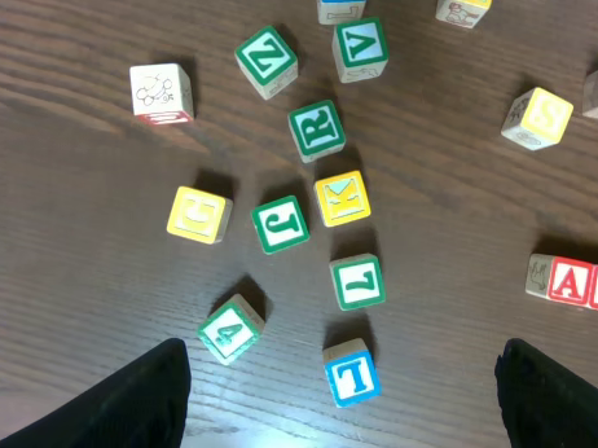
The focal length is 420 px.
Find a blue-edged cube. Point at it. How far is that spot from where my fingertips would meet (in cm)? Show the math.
Where the fingertips would meet: at (336, 364), depth ≈ 9.5 cm
Blue-edged cube: at (347, 358), depth ≈ 26.7 cm
Ahead = object depth − fingertip depth = 26.7 − 9.5 = 17.2 cm
Right of the fingertips ≈ 0.5 cm
Down from the fingertips ≈ 5.7 cm
Total distance = √(ahead² + right² + down²) = √(17.2² + 0.5² + 5.7²) = 18.1 cm
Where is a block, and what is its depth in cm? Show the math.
Pixel: (267, 60)
Edges: (247, 78), (288, 46)
Size in the image = √((288 − 247)² + (78 − 46)²) = 52 px
Physical size ≈ 3.3 cm
Distance from the camera = focal length × physical size ÷ size in the image = 420 × 3.3 ÷ 52 = 26.7 cm
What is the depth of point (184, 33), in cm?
29.2
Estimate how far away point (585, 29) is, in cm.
31.8
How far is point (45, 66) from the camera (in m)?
0.28
